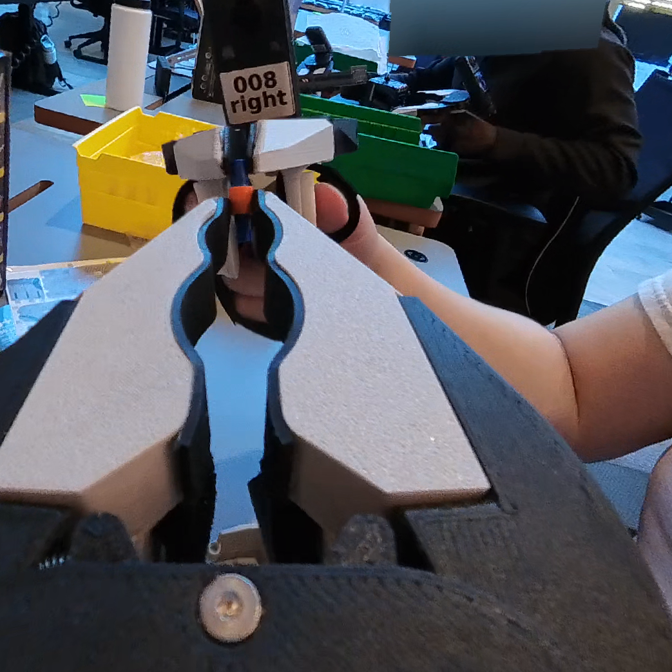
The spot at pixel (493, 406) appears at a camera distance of 8.3 centimeters.
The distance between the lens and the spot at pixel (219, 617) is 5.7 centimeters.
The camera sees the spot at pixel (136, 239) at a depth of 59.1 centimeters.
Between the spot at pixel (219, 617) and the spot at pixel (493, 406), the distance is 4.7 centimeters.
